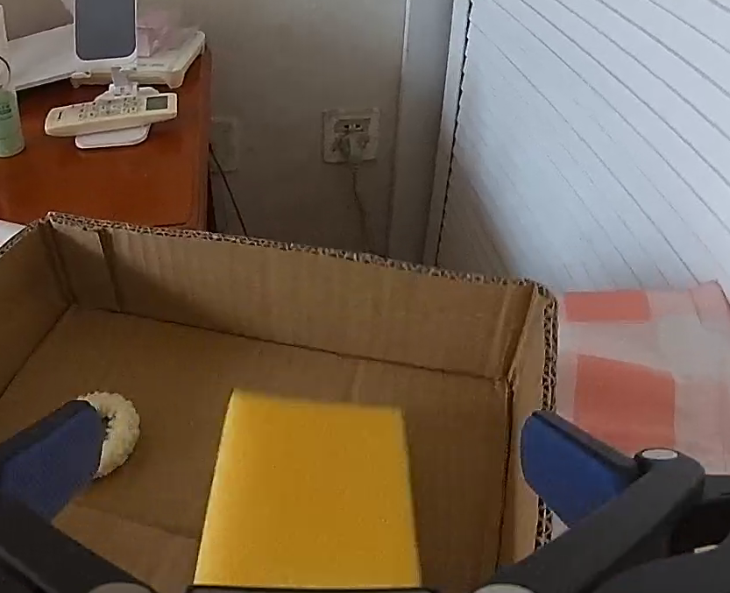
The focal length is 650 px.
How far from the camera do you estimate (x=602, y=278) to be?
1.793 feet

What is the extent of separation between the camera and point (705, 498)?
0.081 meters

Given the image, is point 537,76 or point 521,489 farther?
point 537,76

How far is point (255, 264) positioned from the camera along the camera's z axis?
0.295m

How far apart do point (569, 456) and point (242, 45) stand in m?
0.831

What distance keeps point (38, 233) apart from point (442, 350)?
20.8cm

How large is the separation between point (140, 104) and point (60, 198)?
133mm

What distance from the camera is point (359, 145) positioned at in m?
0.970

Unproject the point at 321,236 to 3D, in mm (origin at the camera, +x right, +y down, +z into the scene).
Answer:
(-72, -100, 1077)

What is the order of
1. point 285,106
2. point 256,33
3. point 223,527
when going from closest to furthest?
point 223,527 → point 256,33 → point 285,106

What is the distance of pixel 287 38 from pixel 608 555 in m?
0.868

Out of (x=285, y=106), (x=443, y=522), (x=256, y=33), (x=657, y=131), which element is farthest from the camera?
(x=285, y=106)

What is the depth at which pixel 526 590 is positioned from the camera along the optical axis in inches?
2.41

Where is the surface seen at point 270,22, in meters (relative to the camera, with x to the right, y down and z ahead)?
(-0.123, -0.366, 0.814)

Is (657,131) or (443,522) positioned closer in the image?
(443,522)

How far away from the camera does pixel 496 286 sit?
0.279 meters

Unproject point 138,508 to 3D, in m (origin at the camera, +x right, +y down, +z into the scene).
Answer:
(-0.093, 0.090, 0.252)

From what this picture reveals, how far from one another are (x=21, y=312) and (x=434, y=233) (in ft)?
2.648

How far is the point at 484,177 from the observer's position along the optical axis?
80.7 centimetres

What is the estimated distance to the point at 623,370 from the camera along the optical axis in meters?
0.328

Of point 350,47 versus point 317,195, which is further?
point 317,195

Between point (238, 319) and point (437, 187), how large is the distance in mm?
715

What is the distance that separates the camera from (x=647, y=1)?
0.414m
